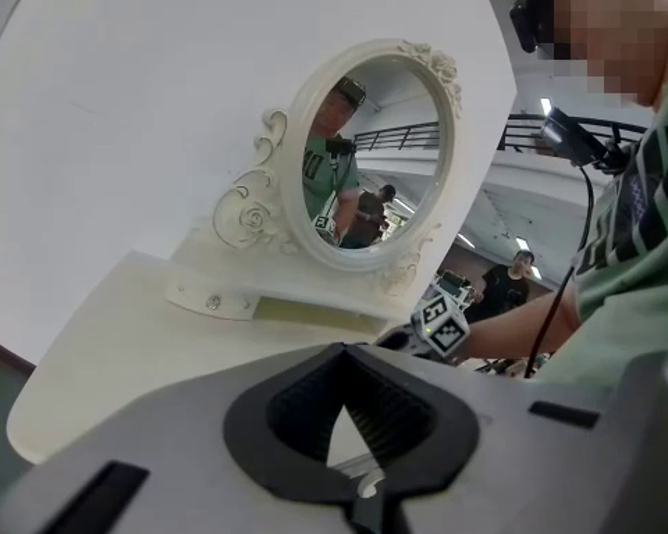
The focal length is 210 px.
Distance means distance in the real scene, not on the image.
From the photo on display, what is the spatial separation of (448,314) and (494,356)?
0.138 meters

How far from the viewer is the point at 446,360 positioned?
0.346 m

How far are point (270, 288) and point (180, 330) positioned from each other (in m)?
0.182

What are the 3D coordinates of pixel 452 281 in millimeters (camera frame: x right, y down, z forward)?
(3156, 446, 5152)

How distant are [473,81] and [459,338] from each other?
840 mm

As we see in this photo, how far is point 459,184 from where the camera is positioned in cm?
65.9

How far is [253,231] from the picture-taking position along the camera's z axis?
0.450 m

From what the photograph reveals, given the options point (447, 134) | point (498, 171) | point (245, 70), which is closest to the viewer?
point (245, 70)

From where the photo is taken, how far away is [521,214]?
2.845 m

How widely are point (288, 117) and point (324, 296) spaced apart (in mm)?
408

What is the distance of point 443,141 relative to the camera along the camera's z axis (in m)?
0.571

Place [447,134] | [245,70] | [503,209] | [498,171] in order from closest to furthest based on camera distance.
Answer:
[245,70], [447,134], [498,171], [503,209]

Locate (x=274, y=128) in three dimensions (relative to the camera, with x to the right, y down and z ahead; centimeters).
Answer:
(-12.4, -28.0, 36.6)

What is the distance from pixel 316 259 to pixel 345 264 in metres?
0.091

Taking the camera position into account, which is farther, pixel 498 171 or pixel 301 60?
pixel 498 171

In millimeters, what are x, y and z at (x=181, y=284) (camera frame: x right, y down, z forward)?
(-273, 37, 335)

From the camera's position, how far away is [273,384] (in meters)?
0.069

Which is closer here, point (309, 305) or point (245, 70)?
point (245, 70)

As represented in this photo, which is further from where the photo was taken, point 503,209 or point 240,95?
point 503,209

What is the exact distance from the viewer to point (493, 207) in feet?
10.554

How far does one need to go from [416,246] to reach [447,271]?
5.408 meters

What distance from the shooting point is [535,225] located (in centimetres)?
283.2

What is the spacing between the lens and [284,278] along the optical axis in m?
0.500
